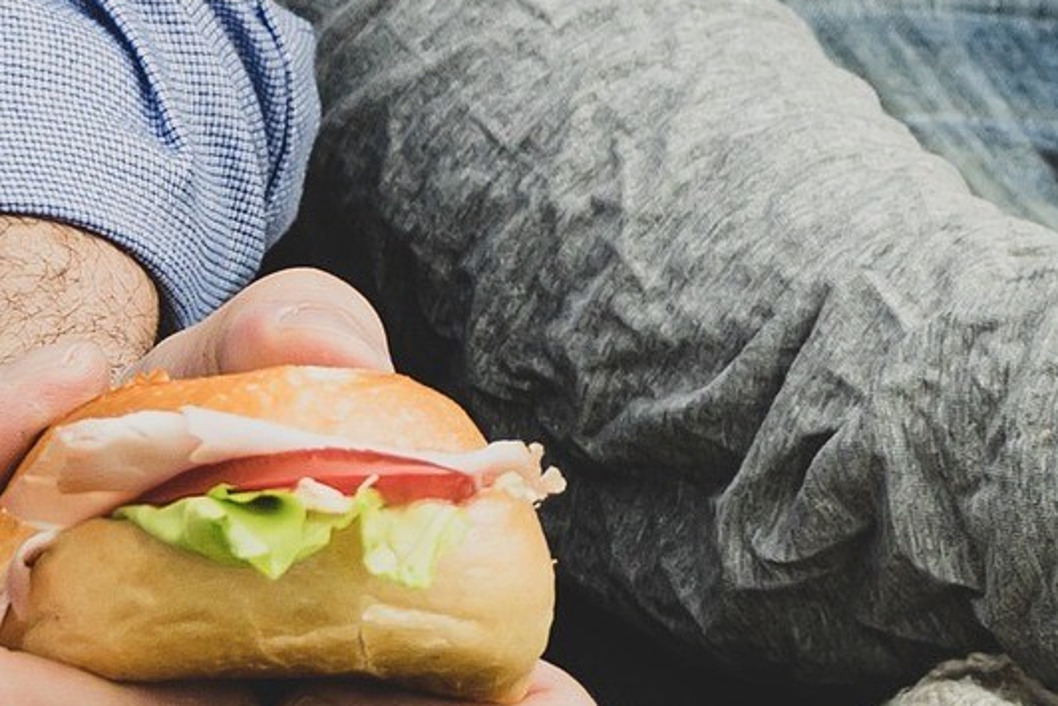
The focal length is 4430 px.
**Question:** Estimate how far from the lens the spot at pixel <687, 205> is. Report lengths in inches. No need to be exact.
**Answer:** approximately 35 in

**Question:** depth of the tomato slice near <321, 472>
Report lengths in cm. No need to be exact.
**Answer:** approximately 70 cm

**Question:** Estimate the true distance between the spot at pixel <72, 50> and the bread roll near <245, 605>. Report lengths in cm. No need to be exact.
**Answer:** approximately 22 cm

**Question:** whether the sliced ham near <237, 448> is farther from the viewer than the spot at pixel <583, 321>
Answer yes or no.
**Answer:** no

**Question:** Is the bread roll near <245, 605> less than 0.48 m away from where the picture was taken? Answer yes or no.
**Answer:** no

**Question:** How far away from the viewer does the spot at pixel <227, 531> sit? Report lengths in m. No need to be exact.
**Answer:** approximately 0.69 m

